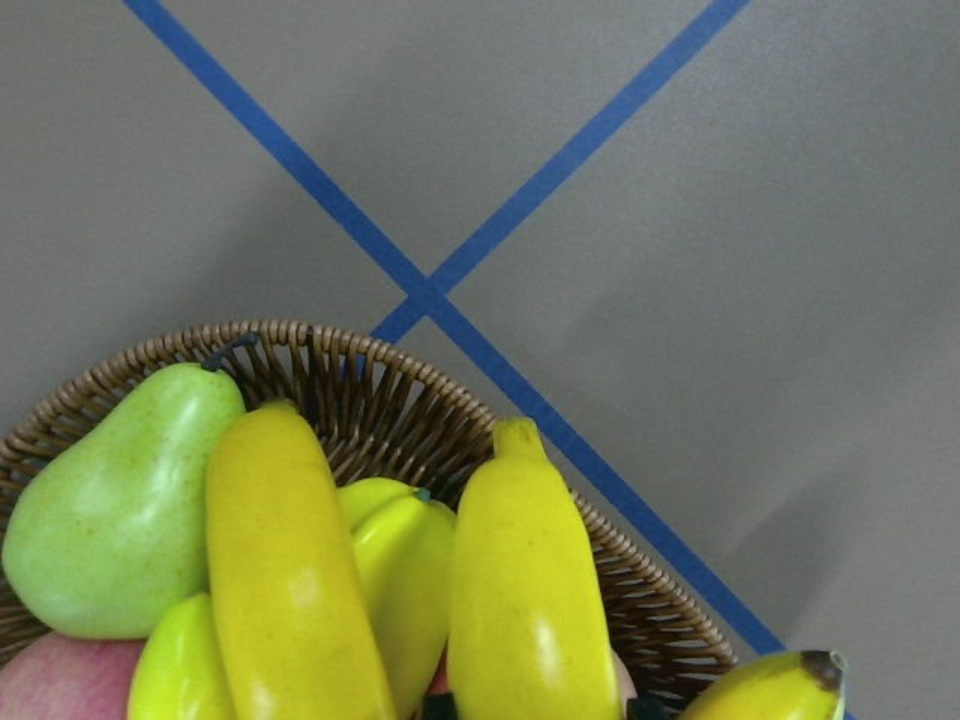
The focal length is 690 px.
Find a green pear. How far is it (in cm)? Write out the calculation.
Pixel: (114, 501)
Edge pixels: (29, 611), (215, 448)
Span in pixels = √((215 - 29)² + (611 - 448)²) = 247 px
Real span ≈ 7.2 cm
Distance = focal length × real span / span in pixels = 690 × 7.2 / 247 = 20.1 cm
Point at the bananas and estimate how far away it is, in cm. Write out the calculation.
Pixel: (519, 593)
Edge pixels: (452, 569), (596, 569)
Span in pixels = 596 - 452 = 144 px
Real span ≈ 3.2 cm
Distance = focal length × real span / span in pixels = 690 × 3.2 / 144 = 15.3 cm
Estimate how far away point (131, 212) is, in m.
0.272
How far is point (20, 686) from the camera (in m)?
0.205
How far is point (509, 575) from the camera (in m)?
0.146
